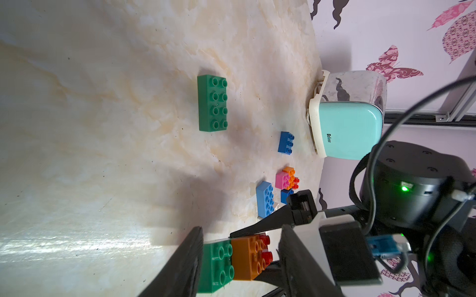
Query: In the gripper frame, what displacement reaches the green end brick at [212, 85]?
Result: left 31 millimeters, up 57 millimeters and forward 136 millimeters
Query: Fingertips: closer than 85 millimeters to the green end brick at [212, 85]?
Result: no
